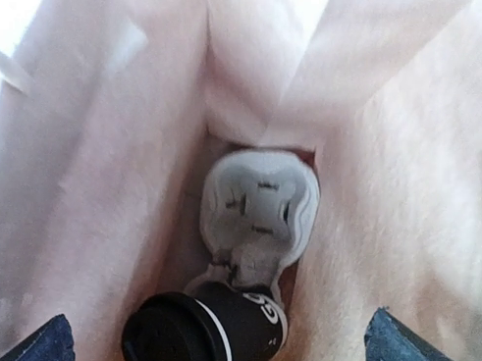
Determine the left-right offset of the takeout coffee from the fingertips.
Left by 7 millimetres
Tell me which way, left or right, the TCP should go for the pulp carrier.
Right
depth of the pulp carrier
~298 millimetres
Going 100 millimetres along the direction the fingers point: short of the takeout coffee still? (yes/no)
No
